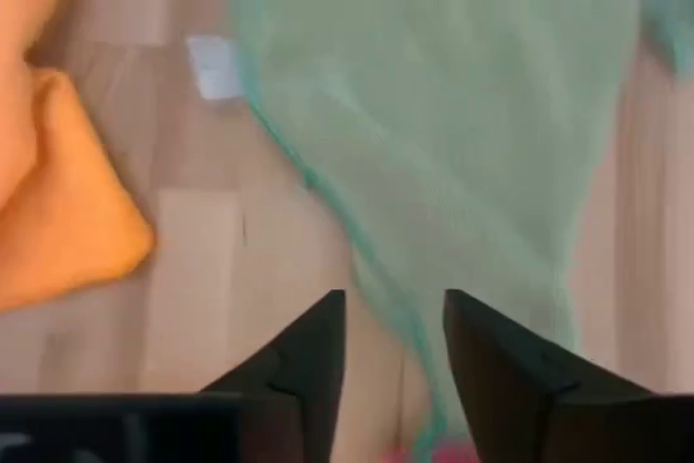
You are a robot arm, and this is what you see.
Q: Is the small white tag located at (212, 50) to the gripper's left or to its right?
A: Left
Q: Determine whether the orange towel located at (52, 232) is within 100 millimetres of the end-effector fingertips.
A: No
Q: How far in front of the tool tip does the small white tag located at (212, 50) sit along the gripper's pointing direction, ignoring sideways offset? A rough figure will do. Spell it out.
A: One hundred fifty-three millimetres
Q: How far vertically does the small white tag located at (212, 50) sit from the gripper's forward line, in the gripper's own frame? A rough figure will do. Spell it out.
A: Seventy millimetres up
